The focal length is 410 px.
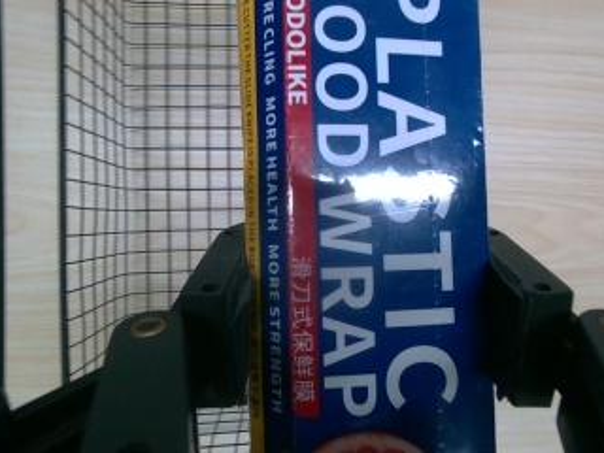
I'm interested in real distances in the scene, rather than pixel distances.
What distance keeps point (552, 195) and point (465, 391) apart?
256 mm

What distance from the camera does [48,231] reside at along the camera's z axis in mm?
260

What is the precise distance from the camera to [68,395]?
62 millimetres

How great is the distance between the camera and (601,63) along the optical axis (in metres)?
0.279

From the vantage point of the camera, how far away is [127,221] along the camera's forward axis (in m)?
0.260

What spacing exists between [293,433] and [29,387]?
26.3cm

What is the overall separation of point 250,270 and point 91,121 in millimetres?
231

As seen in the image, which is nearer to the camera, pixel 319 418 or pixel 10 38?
pixel 319 418

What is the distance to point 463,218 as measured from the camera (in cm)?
7.5

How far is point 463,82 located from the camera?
77 millimetres

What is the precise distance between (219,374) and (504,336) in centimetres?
5.0

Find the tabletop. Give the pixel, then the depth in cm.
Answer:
(599, 133), 28.0 cm

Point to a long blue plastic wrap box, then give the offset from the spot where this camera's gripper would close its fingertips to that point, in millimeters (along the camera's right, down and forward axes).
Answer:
(382, 227), offset (0, -7, -40)

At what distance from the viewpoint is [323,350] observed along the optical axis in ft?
0.232

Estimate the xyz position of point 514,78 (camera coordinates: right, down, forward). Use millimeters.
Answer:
(147, -102, 276)

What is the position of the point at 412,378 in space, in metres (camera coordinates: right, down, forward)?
(0.020, 0.027, 0.072)

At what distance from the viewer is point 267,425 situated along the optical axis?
7.3cm
